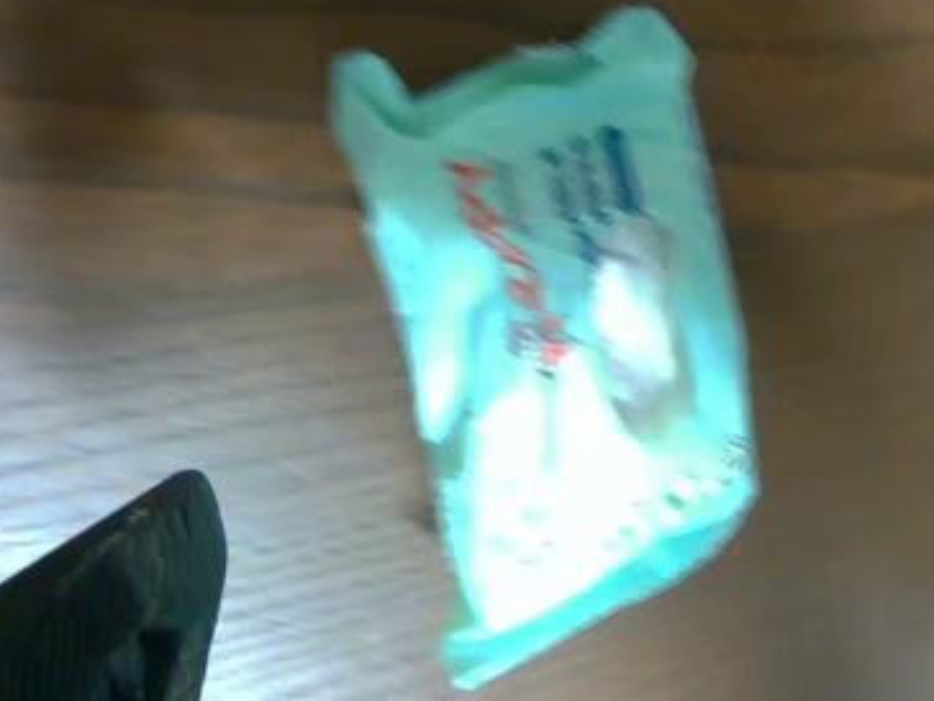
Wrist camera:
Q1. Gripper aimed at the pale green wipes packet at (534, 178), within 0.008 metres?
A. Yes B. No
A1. B

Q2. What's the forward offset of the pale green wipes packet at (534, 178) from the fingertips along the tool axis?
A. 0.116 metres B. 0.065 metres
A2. B

